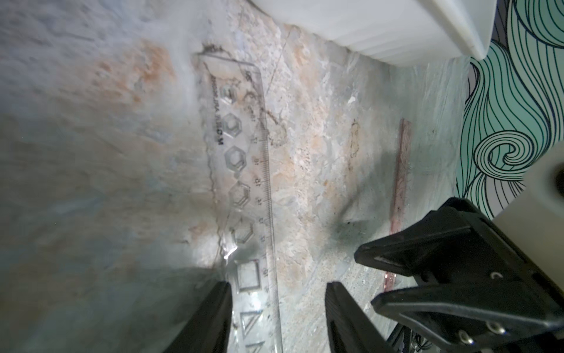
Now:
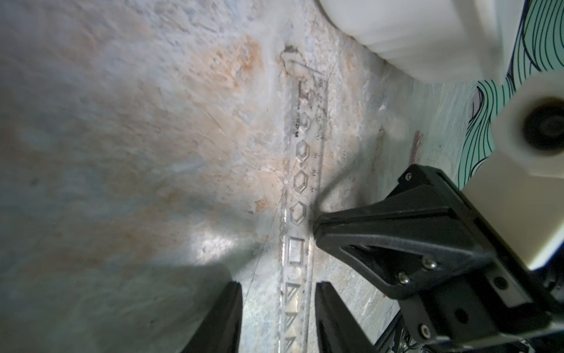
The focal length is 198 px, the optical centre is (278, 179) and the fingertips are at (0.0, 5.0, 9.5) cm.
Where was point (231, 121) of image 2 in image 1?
[136, 142]
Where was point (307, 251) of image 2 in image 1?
[265, 271]
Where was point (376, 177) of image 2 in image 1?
[355, 176]
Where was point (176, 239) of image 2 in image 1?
[76, 291]
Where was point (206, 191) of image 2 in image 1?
[112, 228]
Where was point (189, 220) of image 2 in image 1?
[94, 266]
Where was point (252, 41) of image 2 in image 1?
[153, 45]
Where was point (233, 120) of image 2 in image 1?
[139, 140]
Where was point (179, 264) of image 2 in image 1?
[87, 318]
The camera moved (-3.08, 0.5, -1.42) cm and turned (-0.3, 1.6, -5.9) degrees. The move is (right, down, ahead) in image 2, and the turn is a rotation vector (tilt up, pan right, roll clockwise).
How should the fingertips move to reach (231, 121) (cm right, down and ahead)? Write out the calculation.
Same point in image 1: (136, 142)
Lens distortion: small
With the camera's turn undone = (136, 142) rotated by (0.3, -1.6, 5.9) degrees = (132, 125)
Parallax in x = 132 - 231 = -99 px
Pixels from centre = 132 - 278 = -146 px
Depth = (focal length * move right - pixels from centre * move ahead) / parallax = (198 * (-3.08) - (-146) * (-1.42)) / (-99) = (-609.84 - 207.32) / (-99) = -817.16 / (-99) = 8.3 cm
Right of the camera = (x - centre x) * depth / focal length = (231 - 278) * 8.3 / 198 = -2.0 cm
Down from the camera = (y - centre y) * depth / focal length = (121 - 179) * 8.3 / 198 = -2.4 cm
Offset = (right, down, depth) - fingertips = (-2.0, -2.4, 8.3) - (0.0, 5.0, 9.5) = (-2.0, -7.4, -1.2) cm
Between the fingers? no
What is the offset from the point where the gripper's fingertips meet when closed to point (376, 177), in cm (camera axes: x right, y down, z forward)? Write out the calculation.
Same point in image 1: (355, 176)
Lens distortion: small
With the camera's turn undone = (355, 176) rotated by (0.3, -1.6, 5.9) degrees = (349, 183)
Parallax in x = 349 - 376 = -27 px
Pixels from centre = 349 - 278 = 71 px
Depth = (focal length * move right - pixels from centre * move ahead) / parallax = (198 * (-3.08) - 71 * (-1.42)) / (-27) = (-609.84 - (-100.82)) / (-27) = -509.02 / (-27) = 18.9 cm
Right of the camera = (x - centre x) * depth / focal length = (376 - 278) * 18.9 / 198 = 9.4 cm
Down from the camera = (y - centre y) * depth / focal length = (177 - 179) * 18.9 / 198 = -0.2 cm
Offset = (right, down, depth) - fingertips = (9.4, -0.2, 18.9) - (0.0, 5.0, 9.5) = (9.4, -5.2, 9.4) cm
Between the fingers? no
